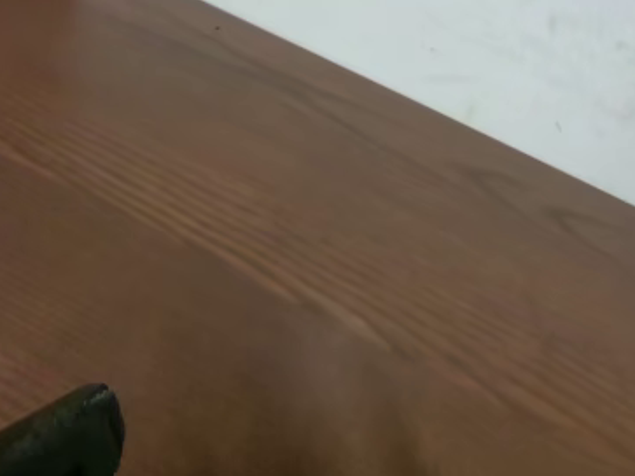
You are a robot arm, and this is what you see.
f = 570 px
From the camera, how far is the point at (156, 293)? Use centimetres. Answer: 32 centimeters
Could you estimate how much farther the point at (607, 340) is from the camera than the point at (58, 244)? Use centimetres. Answer: 6 centimeters
Distance of the point at (355, 370) from the lens? Use centimetres. Answer: 32 centimeters
What's the camera depth reading for the point at (130, 258)? Use centimetres. Answer: 34 centimeters
Camera-to-point at (469, 142) range? Use centimetres. Answer: 57 centimeters
Checking: how far is the point at (226, 317) from my camera right now? Use centimetres. Answer: 32 centimeters
What's the straight distance from the point at (130, 258) over to the point at (355, 370)? Use centimetres. Answer: 14 centimeters
In three-dimensional space, how far apart are the point at (469, 142) and the point at (226, 317)? Use centimetres. Answer: 36 centimeters
